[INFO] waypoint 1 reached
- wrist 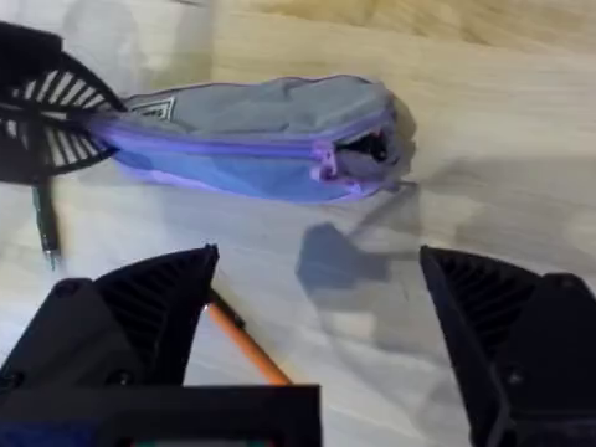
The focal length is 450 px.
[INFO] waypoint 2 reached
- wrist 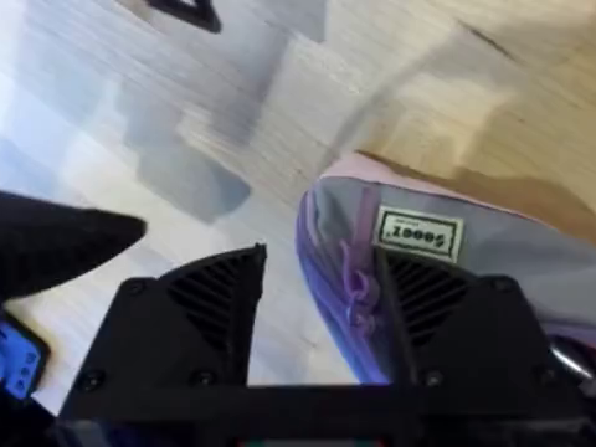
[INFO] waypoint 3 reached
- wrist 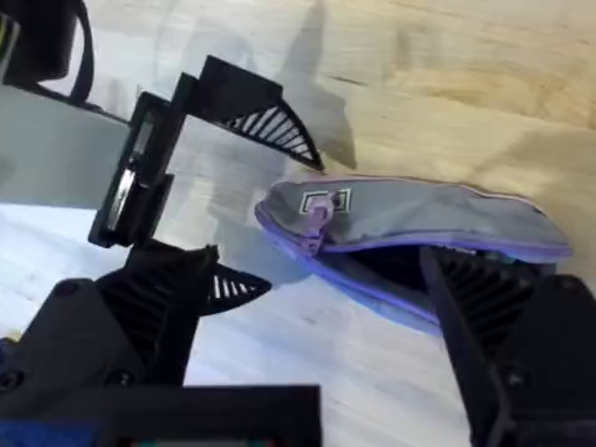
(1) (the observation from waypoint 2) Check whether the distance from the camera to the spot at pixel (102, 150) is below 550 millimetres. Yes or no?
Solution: Yes.
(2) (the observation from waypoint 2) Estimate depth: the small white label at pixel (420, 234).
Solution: 221 millimetres.
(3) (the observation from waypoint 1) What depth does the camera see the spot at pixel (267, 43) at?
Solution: 345 millimetres.
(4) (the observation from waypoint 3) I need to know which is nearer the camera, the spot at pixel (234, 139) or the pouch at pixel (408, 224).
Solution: The pouch at pixel (408, 224).
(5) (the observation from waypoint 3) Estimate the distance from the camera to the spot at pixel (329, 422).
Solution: 413 millimetres.
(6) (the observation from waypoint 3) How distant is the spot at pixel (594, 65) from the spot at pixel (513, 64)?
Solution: 52 millimetres.
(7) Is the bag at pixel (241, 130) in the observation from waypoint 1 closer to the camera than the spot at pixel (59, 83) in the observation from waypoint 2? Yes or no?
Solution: Yes.
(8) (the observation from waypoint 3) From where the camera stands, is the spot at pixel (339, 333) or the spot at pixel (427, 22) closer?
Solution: The spot at pixel (427, 22).
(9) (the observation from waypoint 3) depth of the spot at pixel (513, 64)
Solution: 325 millimetres.
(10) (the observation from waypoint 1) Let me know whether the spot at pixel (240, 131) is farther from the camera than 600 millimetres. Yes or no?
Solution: No.
